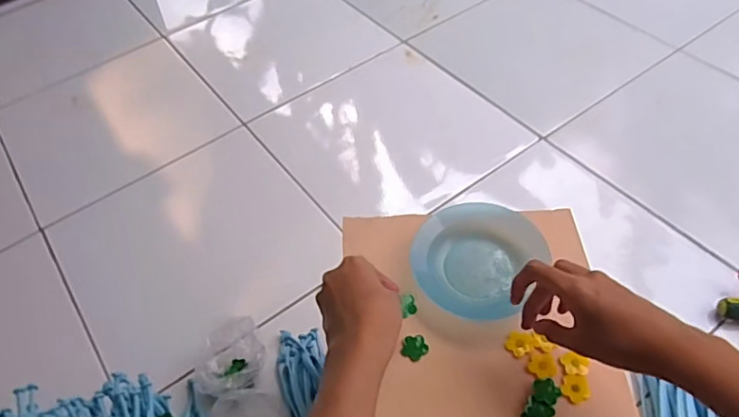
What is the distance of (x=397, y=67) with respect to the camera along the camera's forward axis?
1121 millimetres

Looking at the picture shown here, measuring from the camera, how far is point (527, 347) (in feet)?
1.59

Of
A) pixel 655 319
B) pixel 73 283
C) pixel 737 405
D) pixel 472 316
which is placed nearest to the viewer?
pixel 737 405

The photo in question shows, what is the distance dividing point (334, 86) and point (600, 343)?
847mm

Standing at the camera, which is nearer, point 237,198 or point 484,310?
point 484,310

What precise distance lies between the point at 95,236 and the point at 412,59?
68.2cm

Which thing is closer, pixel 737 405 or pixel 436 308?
pixel 737 405

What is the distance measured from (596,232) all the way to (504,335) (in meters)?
0.41

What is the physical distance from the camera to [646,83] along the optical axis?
1442mm

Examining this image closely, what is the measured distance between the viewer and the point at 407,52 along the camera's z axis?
113.9 cm

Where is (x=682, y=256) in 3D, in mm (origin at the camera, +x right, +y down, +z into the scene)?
(445, 69, 782)

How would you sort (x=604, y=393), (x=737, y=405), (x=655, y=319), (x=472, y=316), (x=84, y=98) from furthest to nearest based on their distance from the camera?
(x=84, y=98), (x=472, y=316), (x=604, y=393), (x=655, y=319), (x=737, y=405)

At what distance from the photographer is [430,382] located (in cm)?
47.9

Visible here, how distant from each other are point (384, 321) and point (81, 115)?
0.94 m

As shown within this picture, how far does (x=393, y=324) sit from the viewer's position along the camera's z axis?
0.38 m

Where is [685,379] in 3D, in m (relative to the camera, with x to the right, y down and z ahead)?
(0.198, 0.107, 0.345)

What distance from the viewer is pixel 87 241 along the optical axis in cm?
90.1

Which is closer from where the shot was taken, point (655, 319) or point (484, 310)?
point (655, 319)

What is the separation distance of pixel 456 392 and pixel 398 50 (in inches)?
32.32

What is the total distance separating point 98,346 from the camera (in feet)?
2.57

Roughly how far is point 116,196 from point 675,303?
2.952 ft

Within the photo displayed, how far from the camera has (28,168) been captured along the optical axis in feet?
3.29

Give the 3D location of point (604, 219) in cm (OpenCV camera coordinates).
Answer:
(35.4, 1.7, 82.9)
